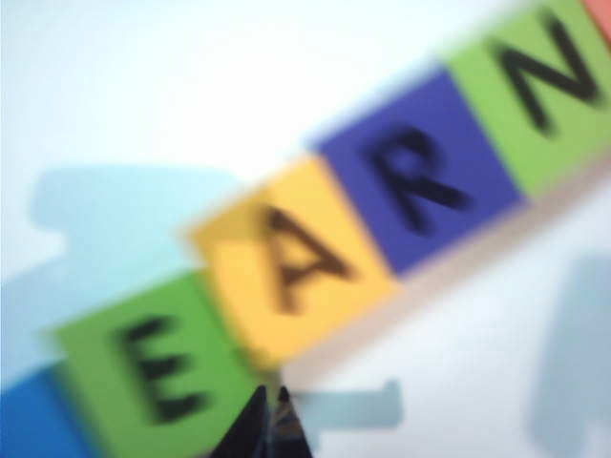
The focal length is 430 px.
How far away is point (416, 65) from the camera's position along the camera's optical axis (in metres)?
0.182

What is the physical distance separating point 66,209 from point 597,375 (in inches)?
9.13

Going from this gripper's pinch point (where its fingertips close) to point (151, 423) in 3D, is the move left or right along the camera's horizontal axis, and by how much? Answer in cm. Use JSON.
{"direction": "left", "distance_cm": 3.8}

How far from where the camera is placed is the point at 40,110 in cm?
17.2

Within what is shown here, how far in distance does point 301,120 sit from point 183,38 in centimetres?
5.7

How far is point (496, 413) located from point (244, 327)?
123 mm

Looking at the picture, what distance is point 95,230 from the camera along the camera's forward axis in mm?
174

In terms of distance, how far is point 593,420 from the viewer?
18.7cm

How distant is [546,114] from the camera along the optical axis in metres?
0.133

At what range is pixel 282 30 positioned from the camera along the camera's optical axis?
0.584 ft

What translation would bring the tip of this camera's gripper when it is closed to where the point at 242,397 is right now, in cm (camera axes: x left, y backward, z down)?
(1.2, -3.3, 1.2)

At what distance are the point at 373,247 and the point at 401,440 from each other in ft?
0.326

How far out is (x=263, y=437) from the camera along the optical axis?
0.272ft

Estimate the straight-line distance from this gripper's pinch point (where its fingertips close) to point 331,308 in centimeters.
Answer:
4.0

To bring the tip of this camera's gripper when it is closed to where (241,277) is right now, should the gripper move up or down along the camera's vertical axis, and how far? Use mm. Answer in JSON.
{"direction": "up", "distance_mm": 24}

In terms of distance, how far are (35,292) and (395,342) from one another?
14.7 centimetres

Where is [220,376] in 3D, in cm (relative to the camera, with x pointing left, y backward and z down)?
(2.7, -12.7, 4.3)

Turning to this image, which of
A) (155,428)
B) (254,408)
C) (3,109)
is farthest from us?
(3,109)

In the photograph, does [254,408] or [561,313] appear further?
[561,313]

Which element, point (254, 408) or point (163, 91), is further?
point (163, 91)

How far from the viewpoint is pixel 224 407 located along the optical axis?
0.128m

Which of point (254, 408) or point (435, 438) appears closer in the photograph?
point (254, 408)

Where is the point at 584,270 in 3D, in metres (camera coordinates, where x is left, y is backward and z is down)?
(-0.116, -0.187, 0.017)

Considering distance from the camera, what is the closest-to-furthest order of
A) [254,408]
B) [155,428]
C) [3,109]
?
1. [254,408]
2. [155,428]
3. [3,109]

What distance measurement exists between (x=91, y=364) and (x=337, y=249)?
0.078 metres

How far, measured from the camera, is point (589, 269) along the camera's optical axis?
187mm

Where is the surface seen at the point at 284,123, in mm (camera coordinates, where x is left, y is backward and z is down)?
(12, -179, -44)
